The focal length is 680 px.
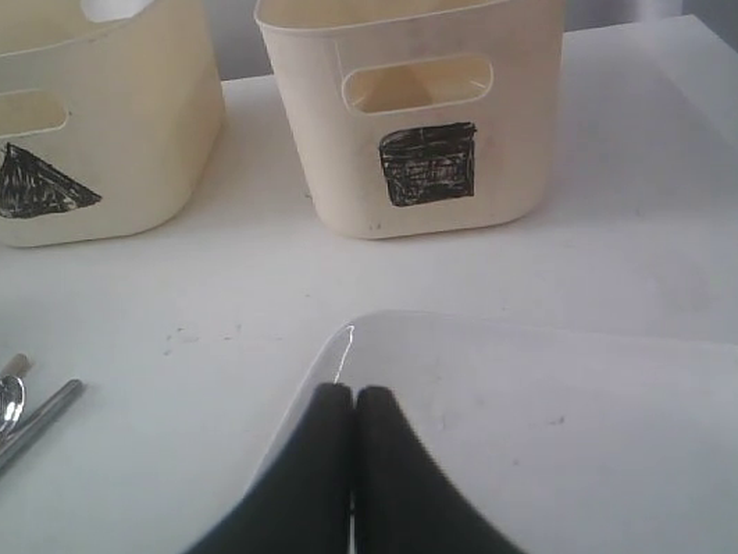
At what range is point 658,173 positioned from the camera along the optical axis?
1.565 feet

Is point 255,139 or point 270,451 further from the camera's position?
point 255,139

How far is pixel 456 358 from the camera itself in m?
0.373

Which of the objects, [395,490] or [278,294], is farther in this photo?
[278,294]

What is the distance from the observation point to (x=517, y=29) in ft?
1.157

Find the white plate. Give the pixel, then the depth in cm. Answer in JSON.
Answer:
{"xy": [577, 444], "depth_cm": 31.9}

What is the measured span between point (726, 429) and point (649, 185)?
0.670ft

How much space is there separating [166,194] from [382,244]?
17.6cm

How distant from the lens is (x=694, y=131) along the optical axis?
0.513 meters

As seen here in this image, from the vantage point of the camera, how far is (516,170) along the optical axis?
424 mm

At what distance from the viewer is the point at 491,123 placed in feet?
1.297

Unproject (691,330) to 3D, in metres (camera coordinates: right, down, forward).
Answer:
(0.166, 0.027, 0.361)

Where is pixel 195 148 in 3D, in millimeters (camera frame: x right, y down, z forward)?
(-144, -107, 563)

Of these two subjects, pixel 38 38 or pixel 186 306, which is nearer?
pixel 186 306

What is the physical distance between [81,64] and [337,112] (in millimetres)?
164

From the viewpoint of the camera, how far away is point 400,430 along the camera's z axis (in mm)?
99

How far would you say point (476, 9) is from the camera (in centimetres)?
34.1

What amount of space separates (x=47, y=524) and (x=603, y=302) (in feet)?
1.009
